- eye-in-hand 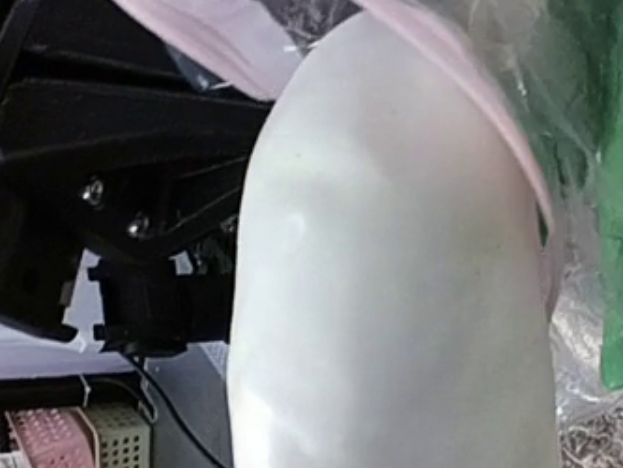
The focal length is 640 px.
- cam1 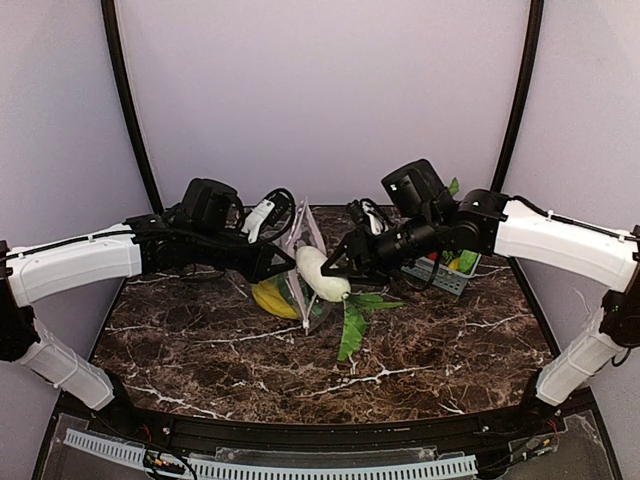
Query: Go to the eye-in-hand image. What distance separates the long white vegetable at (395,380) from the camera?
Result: Close to 0.082 m.
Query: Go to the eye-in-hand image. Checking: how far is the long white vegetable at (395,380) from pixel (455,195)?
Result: It comes to 0.027 m.
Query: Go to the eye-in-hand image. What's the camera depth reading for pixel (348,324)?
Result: Its depth is about 0.083 m.
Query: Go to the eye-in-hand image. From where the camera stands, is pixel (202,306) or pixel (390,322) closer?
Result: That's pixel (390,322).
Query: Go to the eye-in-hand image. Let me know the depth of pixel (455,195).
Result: That's 0.087 m.
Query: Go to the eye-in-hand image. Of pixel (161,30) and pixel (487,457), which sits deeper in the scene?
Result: Pixel (161,30) is deeper.
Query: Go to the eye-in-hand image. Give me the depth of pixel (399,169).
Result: I'd estimate 0.087 m.
